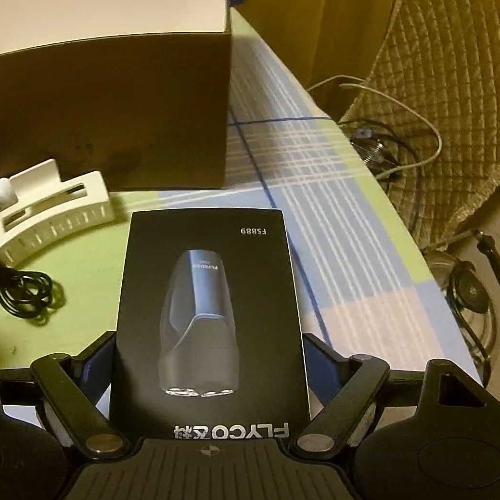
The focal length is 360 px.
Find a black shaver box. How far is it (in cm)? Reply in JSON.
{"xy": [209, 362], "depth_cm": 12.2}
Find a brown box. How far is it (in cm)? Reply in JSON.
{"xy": [94, 66], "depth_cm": 16.6}
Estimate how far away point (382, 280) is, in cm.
20.9
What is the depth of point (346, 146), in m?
0.282
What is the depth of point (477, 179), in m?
0.489
